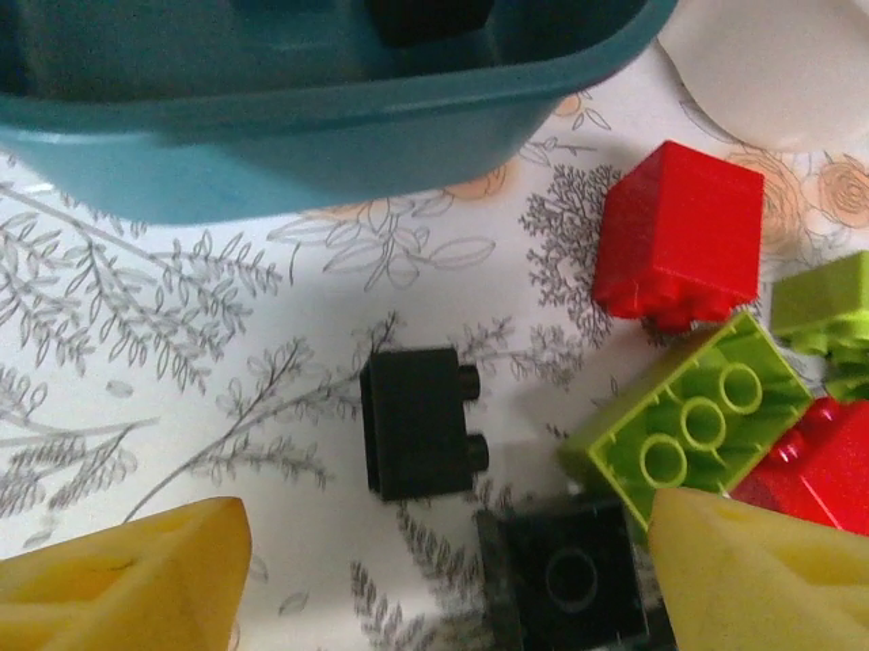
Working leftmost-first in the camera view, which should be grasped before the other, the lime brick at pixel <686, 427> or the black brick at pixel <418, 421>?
the black brick
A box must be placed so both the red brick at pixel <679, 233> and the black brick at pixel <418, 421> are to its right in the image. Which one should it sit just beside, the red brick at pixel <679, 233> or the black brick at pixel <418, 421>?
the black brick
